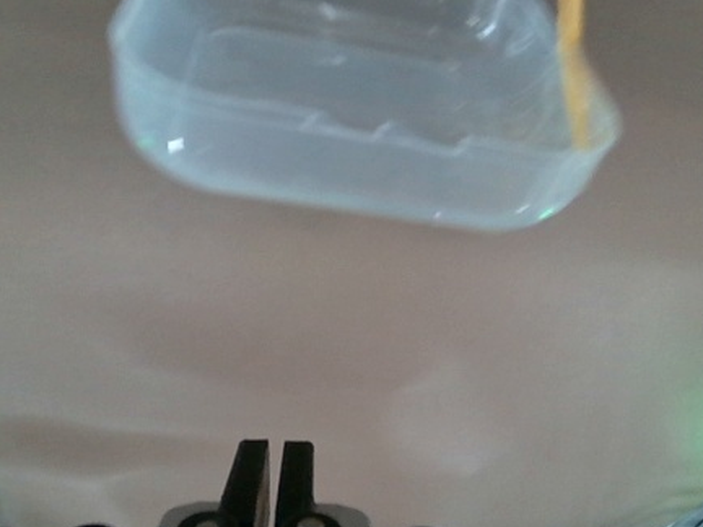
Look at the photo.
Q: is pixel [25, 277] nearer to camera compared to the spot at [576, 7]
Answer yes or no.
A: No
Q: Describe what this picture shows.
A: A clear plastic container with a thin yellow-orange item at its right side sits on a plain pale brownish surface, with two dark gripper fingers at the bottom edge.
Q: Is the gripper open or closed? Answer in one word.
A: Closed
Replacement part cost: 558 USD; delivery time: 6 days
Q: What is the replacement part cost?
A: 558 USD
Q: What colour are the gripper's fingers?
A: The gripper's fingers are black.
